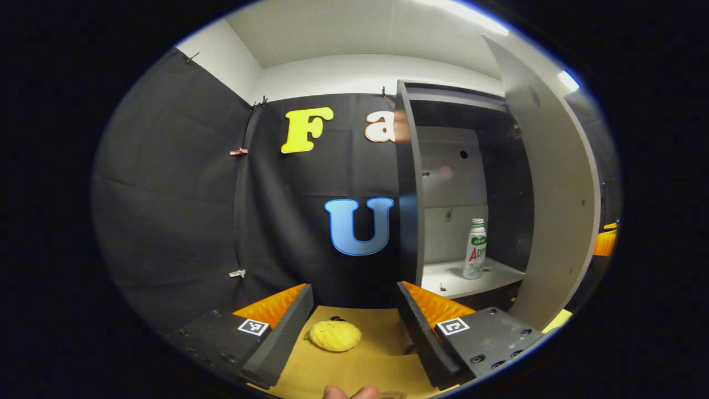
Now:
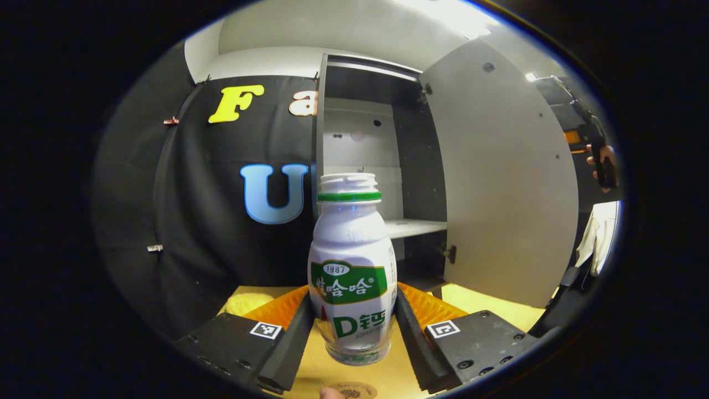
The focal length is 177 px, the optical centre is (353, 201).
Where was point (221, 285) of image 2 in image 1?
hidden
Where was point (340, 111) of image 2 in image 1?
[423, 142]
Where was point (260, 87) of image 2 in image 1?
[328, 110]
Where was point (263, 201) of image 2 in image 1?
[350, 235]
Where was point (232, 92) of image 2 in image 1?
[299, 117]
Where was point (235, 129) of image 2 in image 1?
[312, 160]
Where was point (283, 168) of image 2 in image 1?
[368, 202]
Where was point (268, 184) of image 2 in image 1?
[354, 218]
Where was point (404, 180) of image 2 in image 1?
[489, 218]
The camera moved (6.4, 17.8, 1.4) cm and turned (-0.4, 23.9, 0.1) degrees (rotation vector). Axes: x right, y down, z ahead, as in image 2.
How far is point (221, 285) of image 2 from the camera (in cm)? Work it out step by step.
Match in image 1: hidden, so can't triangulate
Estimated depth ≈ 62.9 cm
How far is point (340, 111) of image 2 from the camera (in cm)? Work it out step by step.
Match in image 1: (423, 142)
Lens distortion: too large to triangulate
Estimated depth ≈ 70.5 cm
